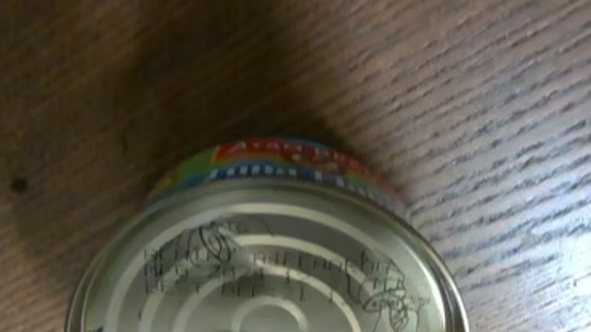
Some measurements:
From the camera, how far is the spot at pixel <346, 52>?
4.4 in.
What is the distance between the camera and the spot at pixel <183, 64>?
4.4 in.
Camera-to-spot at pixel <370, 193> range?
3.7 in.
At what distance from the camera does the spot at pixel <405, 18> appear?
4.3 in.
